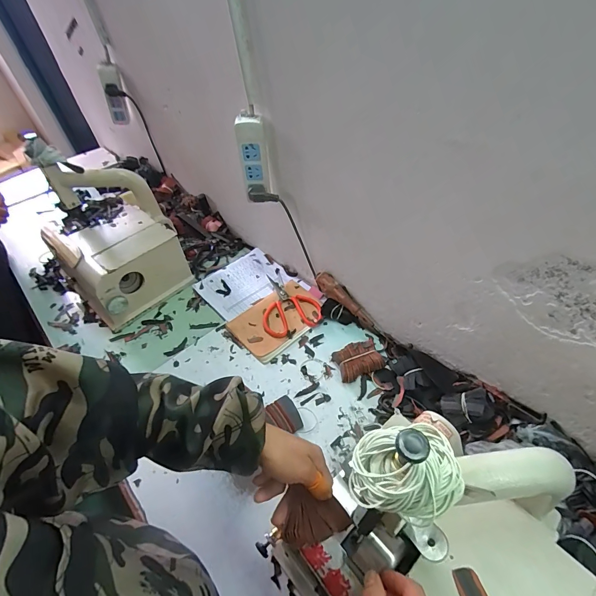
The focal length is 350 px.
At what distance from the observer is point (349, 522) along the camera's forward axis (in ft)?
1.322

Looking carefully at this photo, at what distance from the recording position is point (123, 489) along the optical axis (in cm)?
57.7

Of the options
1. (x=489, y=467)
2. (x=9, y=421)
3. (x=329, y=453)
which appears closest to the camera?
(x=9, y=421)

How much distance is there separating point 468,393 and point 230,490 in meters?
0.423

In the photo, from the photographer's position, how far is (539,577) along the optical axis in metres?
0.359

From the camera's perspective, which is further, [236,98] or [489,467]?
[236,98]

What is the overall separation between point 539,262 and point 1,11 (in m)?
2.628

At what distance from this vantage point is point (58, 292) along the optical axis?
0.928 m

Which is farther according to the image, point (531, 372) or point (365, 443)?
point (531, 372)

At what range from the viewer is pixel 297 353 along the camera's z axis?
73.6cm

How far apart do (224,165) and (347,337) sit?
0.784 metres

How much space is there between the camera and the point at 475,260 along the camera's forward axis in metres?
0.478

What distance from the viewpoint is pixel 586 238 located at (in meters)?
0.375

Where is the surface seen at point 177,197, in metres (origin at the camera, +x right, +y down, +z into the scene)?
(-0.382, -0.319, 1.109)

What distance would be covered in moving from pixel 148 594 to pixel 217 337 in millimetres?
505

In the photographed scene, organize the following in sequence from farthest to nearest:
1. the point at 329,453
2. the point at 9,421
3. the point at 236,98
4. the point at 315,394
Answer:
1. the point at 236,98
2. the point at 315,394
3. the point at 329,453
4. the point at 9,421

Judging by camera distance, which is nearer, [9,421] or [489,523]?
[9,421]

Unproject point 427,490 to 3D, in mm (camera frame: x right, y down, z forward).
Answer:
(94, 139, 253)

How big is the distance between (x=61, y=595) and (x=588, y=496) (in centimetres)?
58.9

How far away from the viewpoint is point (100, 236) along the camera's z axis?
0.866m

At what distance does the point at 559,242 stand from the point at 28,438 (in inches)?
21.54

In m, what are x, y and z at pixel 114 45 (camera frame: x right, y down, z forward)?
(-0.463, -0.636, 0.882)

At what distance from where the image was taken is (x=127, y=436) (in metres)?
0.348
